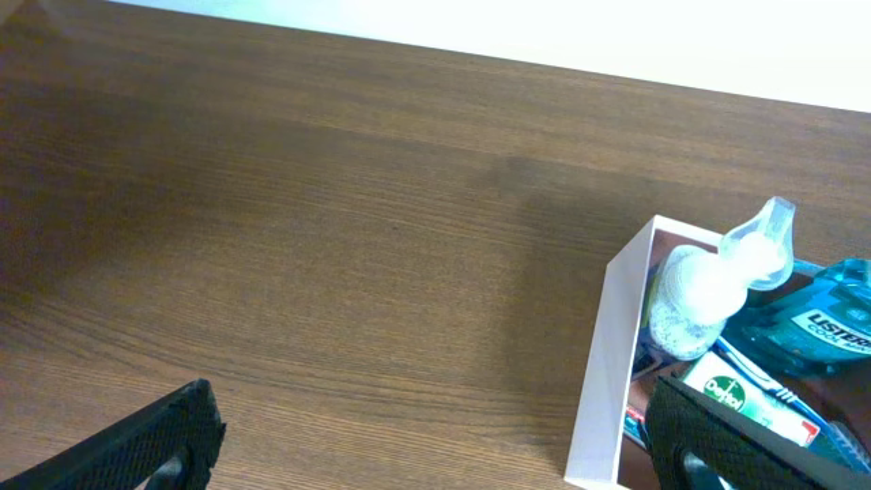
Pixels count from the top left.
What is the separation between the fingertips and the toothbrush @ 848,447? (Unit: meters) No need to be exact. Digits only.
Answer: 0.37
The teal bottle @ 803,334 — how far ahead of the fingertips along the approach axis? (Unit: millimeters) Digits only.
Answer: 189
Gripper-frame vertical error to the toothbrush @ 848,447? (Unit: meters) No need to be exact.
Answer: down by 0.19
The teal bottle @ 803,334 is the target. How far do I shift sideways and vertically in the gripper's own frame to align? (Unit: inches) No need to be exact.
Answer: right by 11, then down by 5
